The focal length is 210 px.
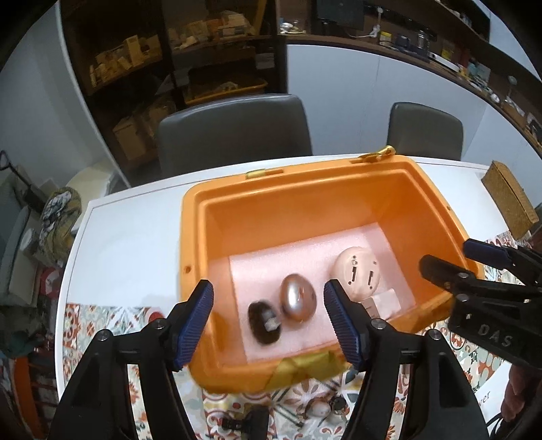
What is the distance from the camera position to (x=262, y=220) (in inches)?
9.98

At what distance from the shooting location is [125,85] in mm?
709

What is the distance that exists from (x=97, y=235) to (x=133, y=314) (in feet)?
0.777

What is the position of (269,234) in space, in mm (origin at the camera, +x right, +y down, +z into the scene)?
(1, 6, 281)

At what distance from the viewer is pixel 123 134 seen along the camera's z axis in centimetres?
75.6

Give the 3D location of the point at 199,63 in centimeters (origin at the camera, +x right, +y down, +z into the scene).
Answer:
(-38.5, -92.7, 83.3)

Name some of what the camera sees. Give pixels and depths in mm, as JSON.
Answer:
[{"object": "orange bin", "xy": [193, 237], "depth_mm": 173}, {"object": "white wall charger", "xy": [384, 301], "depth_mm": 224}, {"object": "black round multi-plug adapter", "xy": [265, 323], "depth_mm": 209}]

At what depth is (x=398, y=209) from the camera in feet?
0.857

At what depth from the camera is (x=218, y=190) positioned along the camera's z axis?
0.682 feet

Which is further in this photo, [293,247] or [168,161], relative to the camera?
[168,161]

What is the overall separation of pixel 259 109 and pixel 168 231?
1.113 feet

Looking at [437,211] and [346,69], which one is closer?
[437,211]

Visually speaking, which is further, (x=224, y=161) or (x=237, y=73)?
(x=237, y=73)

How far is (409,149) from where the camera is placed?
452 millimetres

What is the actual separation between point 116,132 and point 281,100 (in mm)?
855

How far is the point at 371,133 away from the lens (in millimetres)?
856

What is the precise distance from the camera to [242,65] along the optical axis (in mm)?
853

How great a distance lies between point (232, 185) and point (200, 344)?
0.495 feet
